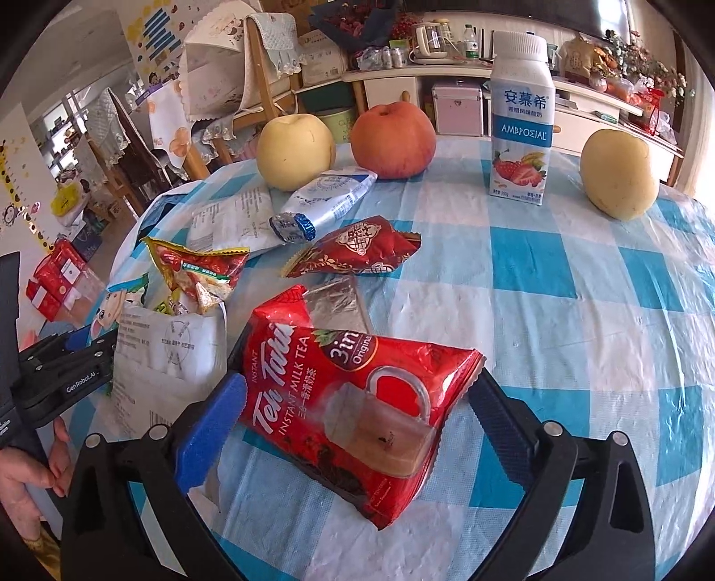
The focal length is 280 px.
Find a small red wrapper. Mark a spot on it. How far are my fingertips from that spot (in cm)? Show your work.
Where the fingertips would meet: at (361, 371), depth ~ 12.9 cm
Small red wrapper: at (357, 250), depth ~ 15.0 cm
Forward = object depth - fingertip depth = 15.0 - 12.9 = 2.1 cm
Right of the fingertips ~ -0.2 cm
Down from the fingertips ~ -6.1 cm
Straight-line distance = sqrt(forward**2 + right**2 + down**2) = sqrt(2.1**2 + (-0.2)**2 + (-6.1)**2) = 6.5 cm
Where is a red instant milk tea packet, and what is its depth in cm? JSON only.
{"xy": [339, 357], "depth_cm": 9.3}
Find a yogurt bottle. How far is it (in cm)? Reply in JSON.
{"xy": [520, 120], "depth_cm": 13.6}
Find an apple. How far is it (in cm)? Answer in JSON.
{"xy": [393, 138], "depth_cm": 19.6}
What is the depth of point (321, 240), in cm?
16.8
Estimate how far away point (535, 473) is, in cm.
5.3
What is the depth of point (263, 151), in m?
0.220
